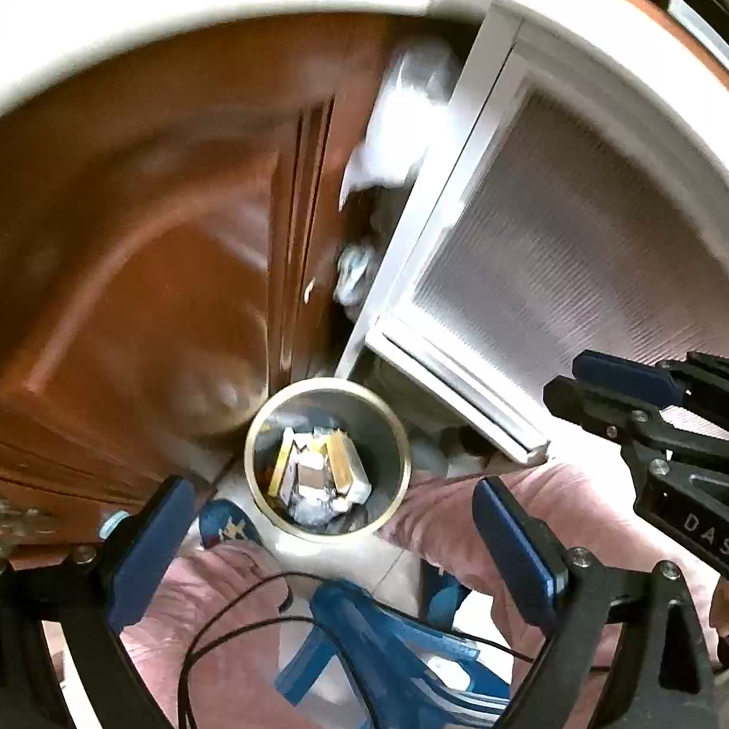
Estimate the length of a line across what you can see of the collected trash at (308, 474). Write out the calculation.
True size ≈ 17.2 cm
Edge pixels: (274, 465), (370, 491)
Apparent size = √((370 - 274)² + (491 - 465)²) = 99 px
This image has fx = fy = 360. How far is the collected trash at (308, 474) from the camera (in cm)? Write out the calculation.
Depth = focal length · true size / apparent size = 360 · 17.2 / 99 = 62.5 cm
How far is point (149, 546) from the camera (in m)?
0.077
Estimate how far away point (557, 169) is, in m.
0.161
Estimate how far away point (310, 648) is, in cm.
47.1
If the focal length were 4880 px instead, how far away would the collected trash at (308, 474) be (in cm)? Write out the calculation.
Depth = focal length · true size / apparent size = 4880 · 17.2 / 99 = 847.8 cm
